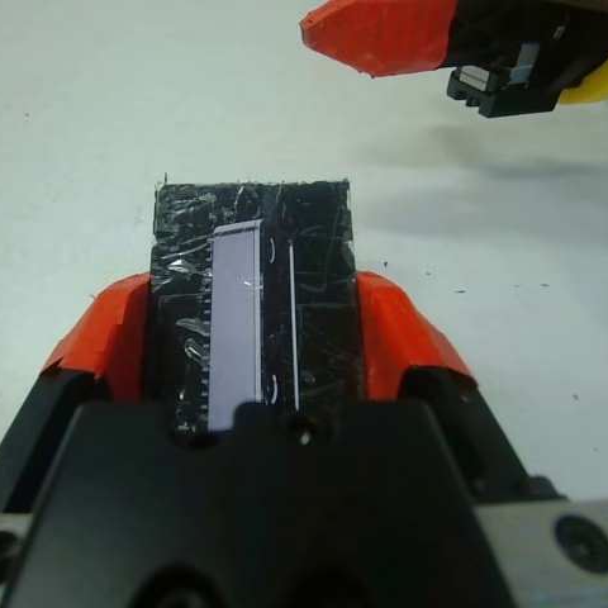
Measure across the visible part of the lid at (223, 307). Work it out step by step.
True size: about 5.9 cm
Opposite edges: (148, 309), (357, 306)
Size in pixels = sqrt((357 - 148)^2 + (309 - 306)^2) = 209 px
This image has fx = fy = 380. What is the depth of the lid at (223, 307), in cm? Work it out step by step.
Distance from the camera = focal length * true size / size in pixels = 380 * 5.9 / 209 = 10.7 cm
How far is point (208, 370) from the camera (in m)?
0.10
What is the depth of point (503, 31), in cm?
13.7
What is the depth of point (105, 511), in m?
0.05
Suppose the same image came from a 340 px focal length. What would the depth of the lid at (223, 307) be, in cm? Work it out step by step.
Distance from the camera = focal length * true size / size in pixels = 340 * 5.9 / 209 = 9.6 cm
